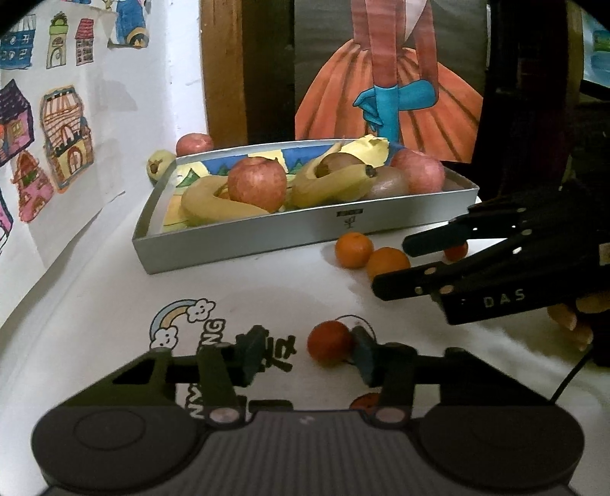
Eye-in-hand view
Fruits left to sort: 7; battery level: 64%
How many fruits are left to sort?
There are 7 fruits left to sort.
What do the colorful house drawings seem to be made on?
They seem to be drawn on paper.
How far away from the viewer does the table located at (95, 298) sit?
19.1 centimeters
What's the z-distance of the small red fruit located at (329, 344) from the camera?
14.6 centimeters
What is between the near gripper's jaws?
a small round red fruit
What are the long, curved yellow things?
bananas
